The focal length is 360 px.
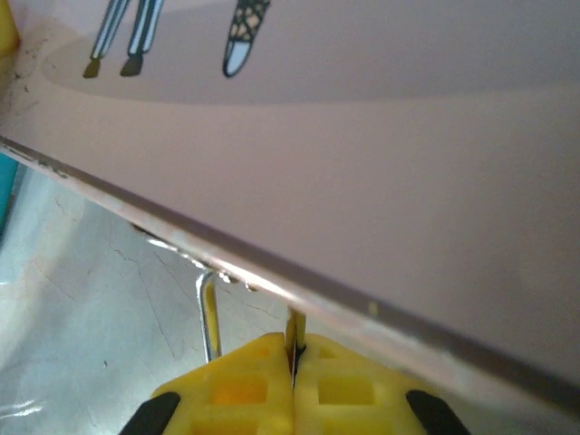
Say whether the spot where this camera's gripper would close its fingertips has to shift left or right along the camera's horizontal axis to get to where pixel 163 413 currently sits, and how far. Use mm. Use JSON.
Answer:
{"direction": "left", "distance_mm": 22}

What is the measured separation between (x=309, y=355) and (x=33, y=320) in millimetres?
277

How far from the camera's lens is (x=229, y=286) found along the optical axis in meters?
0.150

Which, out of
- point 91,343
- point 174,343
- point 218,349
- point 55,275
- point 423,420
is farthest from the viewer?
point 55,275

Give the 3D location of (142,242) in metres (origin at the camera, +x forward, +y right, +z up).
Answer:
(0.196, -0.079, -0.013)

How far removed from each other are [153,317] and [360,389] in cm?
13.5

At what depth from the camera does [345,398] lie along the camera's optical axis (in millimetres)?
73

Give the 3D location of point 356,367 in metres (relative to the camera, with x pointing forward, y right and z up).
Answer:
(0.072, 0.014, -0.030)

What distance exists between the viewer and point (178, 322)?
6.54 inches

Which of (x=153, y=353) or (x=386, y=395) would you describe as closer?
(x=386, y=395)

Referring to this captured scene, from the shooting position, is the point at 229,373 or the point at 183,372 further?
the point at 183,372

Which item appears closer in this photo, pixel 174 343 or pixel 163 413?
pixel 163 413

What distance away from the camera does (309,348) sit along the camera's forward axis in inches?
3.21

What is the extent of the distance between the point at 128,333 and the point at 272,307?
0.328 ft

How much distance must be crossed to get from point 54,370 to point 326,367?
238 millimetres

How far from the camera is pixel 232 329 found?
5.72 inches

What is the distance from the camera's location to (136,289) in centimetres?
19.2

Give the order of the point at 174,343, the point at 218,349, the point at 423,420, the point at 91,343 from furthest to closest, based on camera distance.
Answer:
the point at 91,343
the point at 174,343
the point at 218,349
the point at 423,420

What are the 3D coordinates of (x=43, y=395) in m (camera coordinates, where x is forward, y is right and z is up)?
(0.236, -0.162, -0.118)

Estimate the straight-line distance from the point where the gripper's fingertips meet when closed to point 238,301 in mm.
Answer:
57

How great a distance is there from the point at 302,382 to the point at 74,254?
0.232m

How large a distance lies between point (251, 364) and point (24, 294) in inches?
11.78

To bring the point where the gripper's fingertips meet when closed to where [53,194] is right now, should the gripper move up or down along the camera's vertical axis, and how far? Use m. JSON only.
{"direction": "up", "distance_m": 0.055}

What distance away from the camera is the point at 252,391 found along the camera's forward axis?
0.237ft

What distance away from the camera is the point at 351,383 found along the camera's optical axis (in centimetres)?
7.2

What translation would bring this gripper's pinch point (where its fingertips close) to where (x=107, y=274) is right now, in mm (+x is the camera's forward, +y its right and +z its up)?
(120, -109, 2)

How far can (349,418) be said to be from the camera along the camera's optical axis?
0.058 meters
